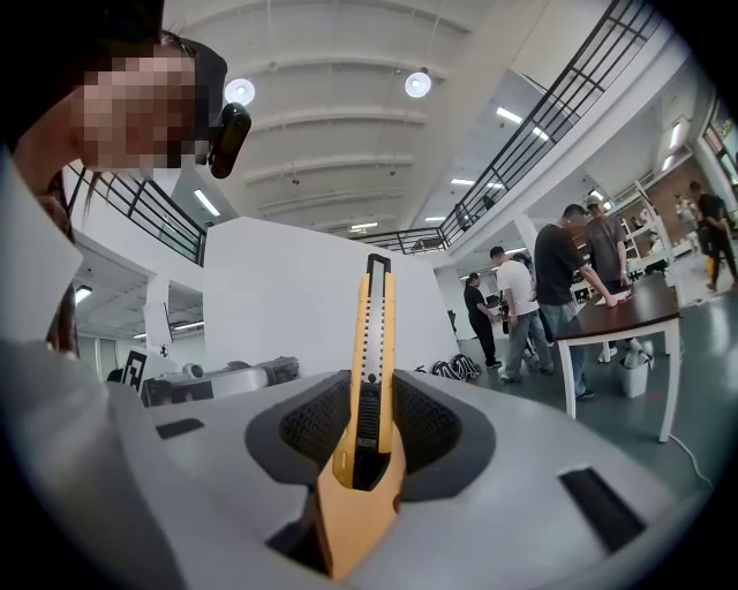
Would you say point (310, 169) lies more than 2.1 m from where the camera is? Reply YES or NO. YES
